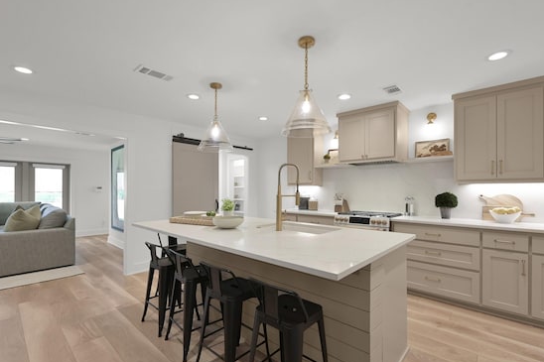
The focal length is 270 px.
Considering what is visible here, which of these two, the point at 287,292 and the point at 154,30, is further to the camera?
the point at 154,30

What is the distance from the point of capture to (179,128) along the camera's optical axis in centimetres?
471

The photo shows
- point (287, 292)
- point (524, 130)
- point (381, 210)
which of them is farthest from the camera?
point (381, 210)

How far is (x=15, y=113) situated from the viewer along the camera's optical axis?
3247 mm

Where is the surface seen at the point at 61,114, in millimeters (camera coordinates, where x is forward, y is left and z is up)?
(3521, 2707, 849)

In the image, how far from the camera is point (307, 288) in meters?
1.76

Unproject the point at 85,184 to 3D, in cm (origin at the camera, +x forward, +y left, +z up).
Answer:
(745, 511, -12)

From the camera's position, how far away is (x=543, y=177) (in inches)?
102

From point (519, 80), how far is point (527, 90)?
128 millimetres

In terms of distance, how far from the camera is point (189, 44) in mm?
2192

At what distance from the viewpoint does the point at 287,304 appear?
4.96 ft

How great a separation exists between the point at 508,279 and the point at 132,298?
4.08 metres

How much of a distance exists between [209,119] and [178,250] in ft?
8.04

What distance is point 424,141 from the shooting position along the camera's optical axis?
367 cm

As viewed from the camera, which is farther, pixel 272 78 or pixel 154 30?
pixel 272 78

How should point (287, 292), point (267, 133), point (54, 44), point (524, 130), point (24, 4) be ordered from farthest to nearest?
point (267, 133)
point (524, 130)
point (54, 44)
point (24, 4)
point (287, 292)

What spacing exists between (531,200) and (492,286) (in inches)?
43.6

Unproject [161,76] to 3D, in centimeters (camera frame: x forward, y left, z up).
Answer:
(283, 114, 108)

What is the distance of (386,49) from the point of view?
2.20 meters

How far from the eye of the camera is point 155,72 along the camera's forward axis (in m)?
2.73

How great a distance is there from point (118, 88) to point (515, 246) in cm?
454

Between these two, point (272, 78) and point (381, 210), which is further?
point (381, 210)

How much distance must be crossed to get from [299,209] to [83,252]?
4.44 m
